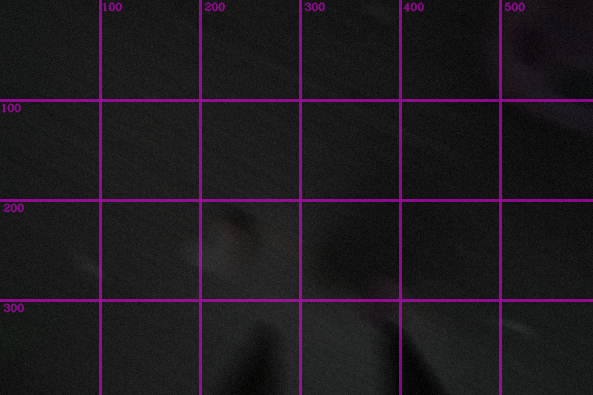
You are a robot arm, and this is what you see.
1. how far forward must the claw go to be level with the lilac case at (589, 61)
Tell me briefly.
Looks like 3.0cm.
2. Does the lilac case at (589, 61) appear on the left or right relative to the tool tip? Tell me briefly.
Hmm, right.
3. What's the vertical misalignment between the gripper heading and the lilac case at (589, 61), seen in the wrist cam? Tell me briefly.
About 8.1cm up.
